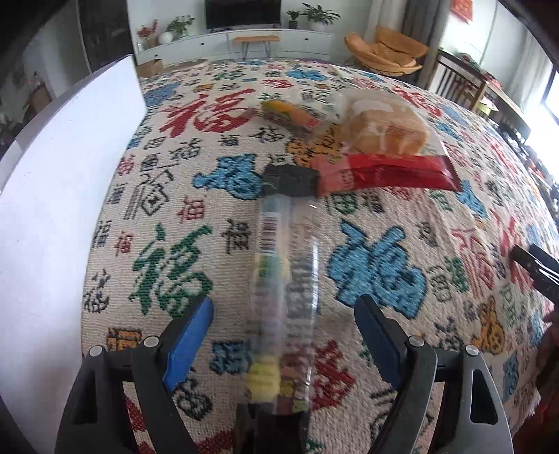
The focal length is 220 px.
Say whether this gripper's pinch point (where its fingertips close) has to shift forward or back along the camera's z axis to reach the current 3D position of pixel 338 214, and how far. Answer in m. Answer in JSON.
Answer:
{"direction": "forward", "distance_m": 0.022}

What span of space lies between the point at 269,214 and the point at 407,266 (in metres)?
0.105

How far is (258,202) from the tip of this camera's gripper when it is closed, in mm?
69

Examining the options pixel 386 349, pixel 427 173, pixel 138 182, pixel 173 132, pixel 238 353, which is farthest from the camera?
pixel 173 132

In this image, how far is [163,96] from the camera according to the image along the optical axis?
9.97 inches

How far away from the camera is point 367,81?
316mm

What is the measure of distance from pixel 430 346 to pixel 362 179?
11.9cm

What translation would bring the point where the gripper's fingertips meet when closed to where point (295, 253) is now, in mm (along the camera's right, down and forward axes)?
(8, -27, 4)

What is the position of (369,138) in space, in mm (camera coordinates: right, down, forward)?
(73, -85, 156)

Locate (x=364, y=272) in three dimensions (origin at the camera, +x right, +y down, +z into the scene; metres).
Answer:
(0.053, 0.021, 0.132)

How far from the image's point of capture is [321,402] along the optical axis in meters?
0.093

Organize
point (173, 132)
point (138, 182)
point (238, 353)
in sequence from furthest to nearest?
point (173, 132) → point (138, 182) → point (238, 353)

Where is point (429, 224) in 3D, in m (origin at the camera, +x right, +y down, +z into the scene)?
(0.126, -0.014, 0.154)

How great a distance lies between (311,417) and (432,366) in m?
0.074

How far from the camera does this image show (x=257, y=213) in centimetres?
15.0

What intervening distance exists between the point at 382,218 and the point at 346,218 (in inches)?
1.21

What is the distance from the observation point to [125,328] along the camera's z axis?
0.341 feet

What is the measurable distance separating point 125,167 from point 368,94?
0.261 meters

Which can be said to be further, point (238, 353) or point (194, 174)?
point (194, 174)

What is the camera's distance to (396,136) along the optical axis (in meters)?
0.155

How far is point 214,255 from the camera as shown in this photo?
13.1 cm

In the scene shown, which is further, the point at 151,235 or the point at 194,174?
the point at 194,174

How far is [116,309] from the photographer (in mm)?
109

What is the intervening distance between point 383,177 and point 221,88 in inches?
10.84

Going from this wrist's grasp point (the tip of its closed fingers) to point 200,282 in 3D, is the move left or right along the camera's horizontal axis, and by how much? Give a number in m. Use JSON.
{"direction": "left", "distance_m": 0.050}

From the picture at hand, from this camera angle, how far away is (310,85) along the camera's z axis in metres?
0.274

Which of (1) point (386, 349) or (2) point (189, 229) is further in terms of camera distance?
(2) point (189, 229)
